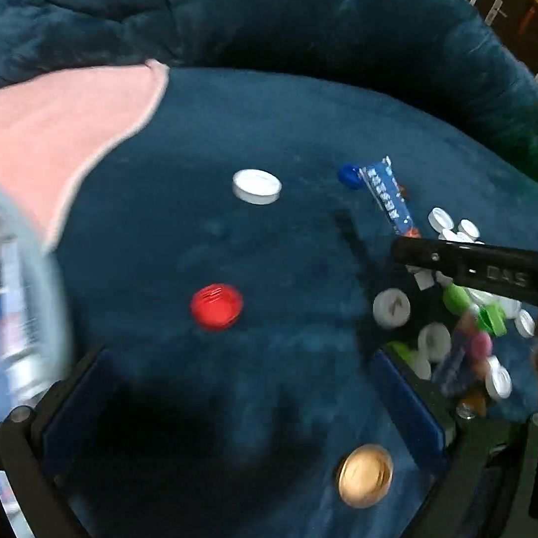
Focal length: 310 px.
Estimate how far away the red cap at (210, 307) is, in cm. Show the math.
Actual size: about 3.1 cm
Edges: (191, 307), (242, 307)
Size in pixels = 242 - 191 = 51 px
Depth = focal length * actual size / size in pixels = 310 * 3.1 / 51 = 18.8 cm
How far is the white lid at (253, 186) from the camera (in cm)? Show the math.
Actual size: about 3.9 cm
Edges: (232, 181), (279, 192)
Size in pixels = sqrt((279 - 232)^2 + (192 - 181)^2) = 48 px
Depth = focal length * actual size / size in pixels = 310 * 3.9 / 48 = 25.2 cm
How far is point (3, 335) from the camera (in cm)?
9.9
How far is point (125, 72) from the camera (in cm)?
33.9
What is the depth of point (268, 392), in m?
0.17
